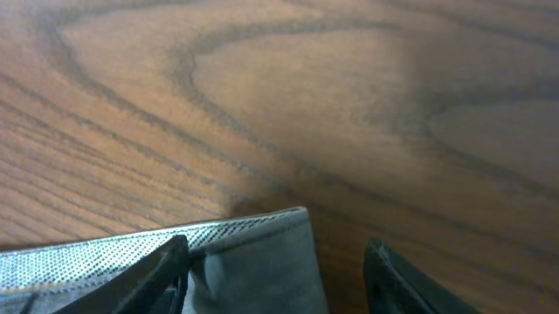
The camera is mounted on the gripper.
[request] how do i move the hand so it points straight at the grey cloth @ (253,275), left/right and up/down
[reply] 0.8 cm to the left, 1.1 cm down
